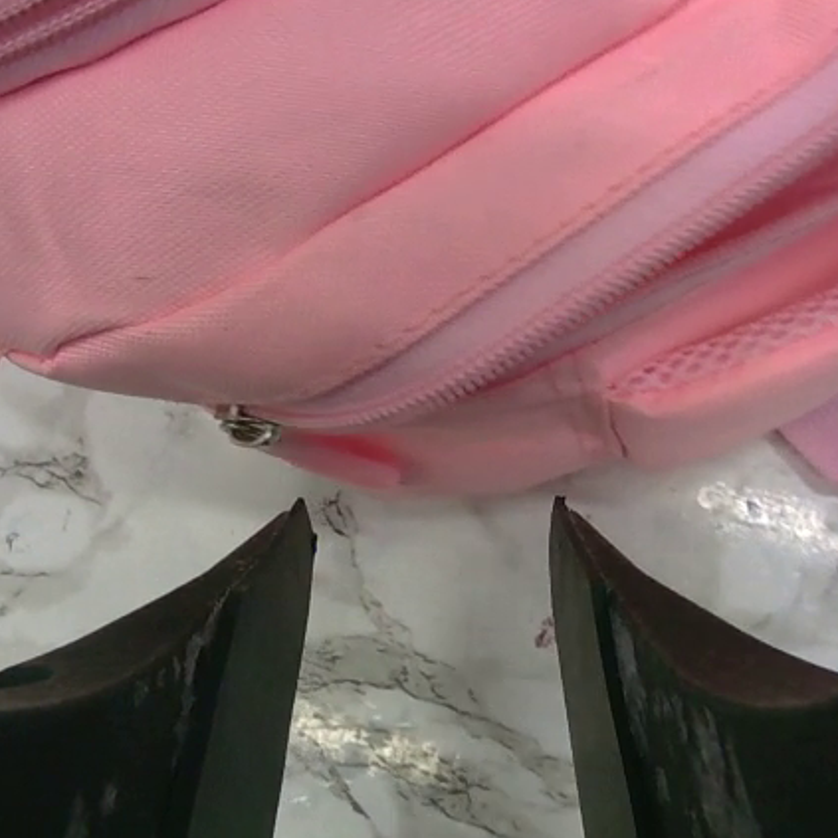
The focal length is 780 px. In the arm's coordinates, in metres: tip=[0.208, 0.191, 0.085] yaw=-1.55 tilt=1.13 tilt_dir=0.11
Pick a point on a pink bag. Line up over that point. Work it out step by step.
Pink bag: at (462, 218)
Where the gripper would land: (489, 561)
Offset right in the picture ≈ 0.017 m (measured in the arm's xy plane; from this camera angle, the point appears left of the landing spot)
Offset up in the picture ≈ 0.036 m
Picture right, in the arm's axes = (cos(yaw), sin(yaw)) = (cos(-1.55), sin(-1.55)) = (0.021, -1.000)
Picture up, in the arm's axes = (-sin(yaw), cos(yaw)) = (1.000, 0.021)
Move = offset right × picture right + offset up × picture up = 0.017 × (0.021, -1.000) + 0.036 × (1.000, 0.021) = (0.036, -0.016) m
Target = tip + move = (0.208, 0.191) + (0.036, -0.016) = (0.244, 0.175) m
Length of the move = √(0.036² + (-0.016)²) = 0.039 m
Already lined up (within 0.02 m)? 0.039 ≥ 0.02, so no
